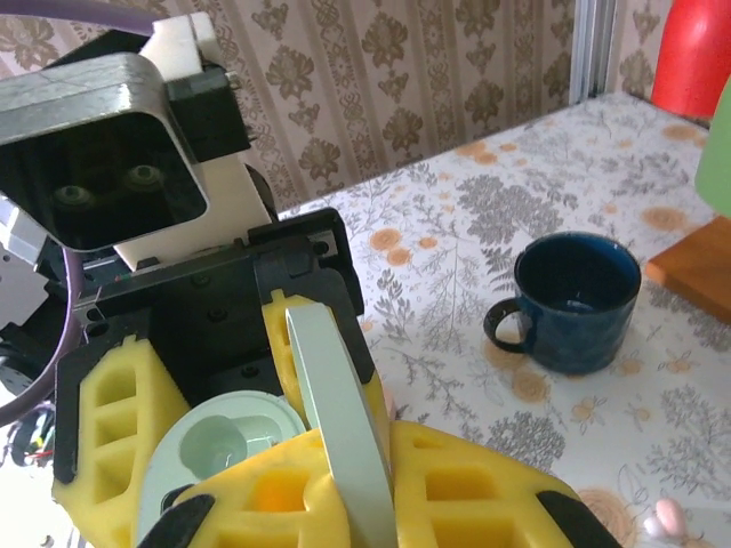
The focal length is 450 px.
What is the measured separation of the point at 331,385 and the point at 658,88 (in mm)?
361

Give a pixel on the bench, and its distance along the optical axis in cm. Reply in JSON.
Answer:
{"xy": [537, 218], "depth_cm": 51.8}

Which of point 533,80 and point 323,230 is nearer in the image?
point 323,230

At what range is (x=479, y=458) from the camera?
0.073m

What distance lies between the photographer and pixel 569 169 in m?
0.570

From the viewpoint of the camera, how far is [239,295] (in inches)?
6.01

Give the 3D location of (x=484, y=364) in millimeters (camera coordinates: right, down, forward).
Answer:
(103, 81, 396)

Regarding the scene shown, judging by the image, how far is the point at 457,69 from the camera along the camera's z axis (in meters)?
0.682

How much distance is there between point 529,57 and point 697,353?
534 mm

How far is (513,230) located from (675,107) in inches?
8.59

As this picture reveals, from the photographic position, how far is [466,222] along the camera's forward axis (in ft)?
1.780

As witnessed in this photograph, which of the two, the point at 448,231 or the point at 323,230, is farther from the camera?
the point at 448,231

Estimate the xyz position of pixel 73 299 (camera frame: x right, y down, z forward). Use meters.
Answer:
(-0.101, 0.009, 0.151)

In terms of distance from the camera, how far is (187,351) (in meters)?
0.158

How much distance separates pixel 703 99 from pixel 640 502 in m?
0.271

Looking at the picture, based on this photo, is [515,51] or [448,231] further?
[515,51]

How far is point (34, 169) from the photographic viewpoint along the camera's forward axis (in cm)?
9.8

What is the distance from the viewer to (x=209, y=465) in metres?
0.109
